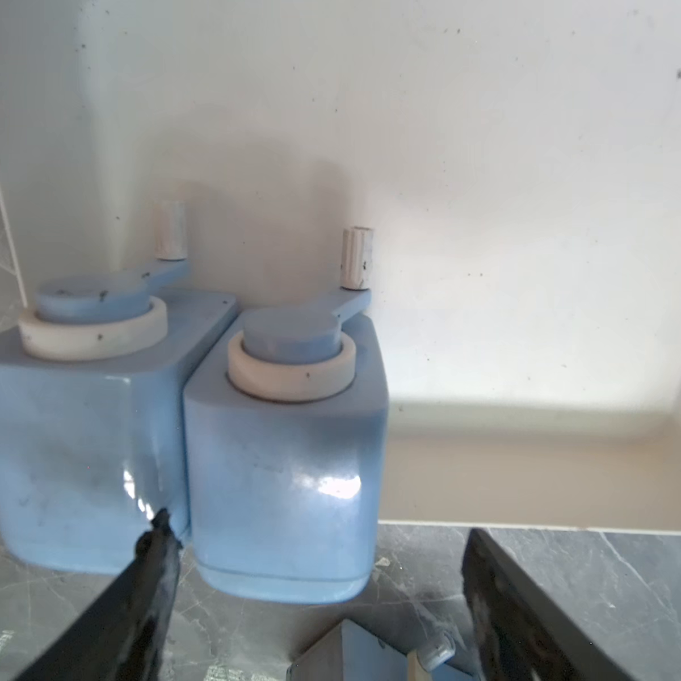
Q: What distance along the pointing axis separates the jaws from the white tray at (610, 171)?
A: 9.2 centimeters
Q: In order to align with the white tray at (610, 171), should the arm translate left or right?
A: Right
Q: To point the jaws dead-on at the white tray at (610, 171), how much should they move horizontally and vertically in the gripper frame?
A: 10.8 centimeters right, 7.5 centimeters up
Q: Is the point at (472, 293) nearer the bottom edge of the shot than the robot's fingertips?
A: No
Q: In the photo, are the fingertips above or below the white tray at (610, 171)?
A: Below
